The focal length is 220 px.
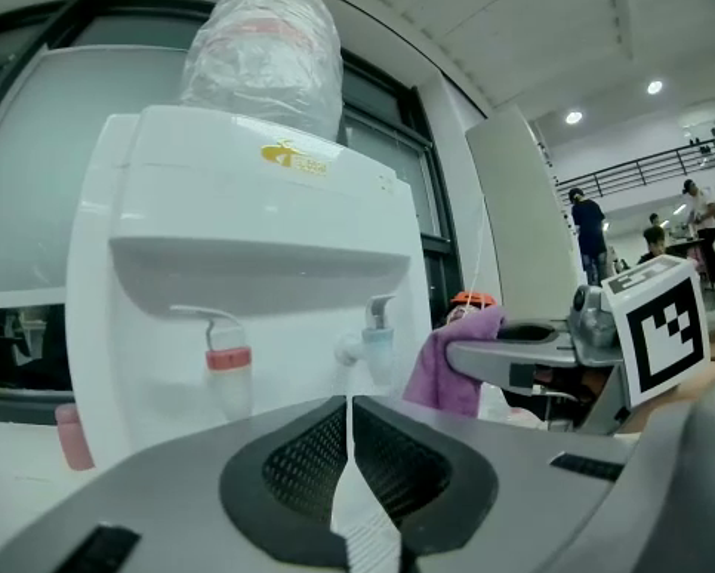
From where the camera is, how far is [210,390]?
0.131 m

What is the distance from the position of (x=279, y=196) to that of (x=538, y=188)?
4.837 ft

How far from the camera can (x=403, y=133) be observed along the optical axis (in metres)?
1.342

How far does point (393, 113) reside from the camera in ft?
5.139

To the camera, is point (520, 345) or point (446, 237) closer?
point (520, 345)

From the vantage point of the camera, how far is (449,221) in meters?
1.456

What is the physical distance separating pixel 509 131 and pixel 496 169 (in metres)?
0.272

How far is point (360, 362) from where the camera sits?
8.40 inches

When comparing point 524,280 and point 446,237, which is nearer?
point 524,280

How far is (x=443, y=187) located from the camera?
1482 millimetres

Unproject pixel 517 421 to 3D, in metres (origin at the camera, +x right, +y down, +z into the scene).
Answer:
(0.537, 0.443, 0.593)

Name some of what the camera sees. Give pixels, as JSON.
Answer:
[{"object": "wrapped bottle", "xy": [268, 46]}]

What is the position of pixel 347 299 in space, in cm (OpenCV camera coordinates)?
(-1.0, 1.3, 21.1)

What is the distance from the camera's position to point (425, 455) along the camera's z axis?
2.34 inches

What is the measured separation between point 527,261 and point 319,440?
4.719 feet

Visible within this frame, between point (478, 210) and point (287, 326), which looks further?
point (478, 210)

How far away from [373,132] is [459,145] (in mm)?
628

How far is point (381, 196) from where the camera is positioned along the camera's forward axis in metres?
0.209
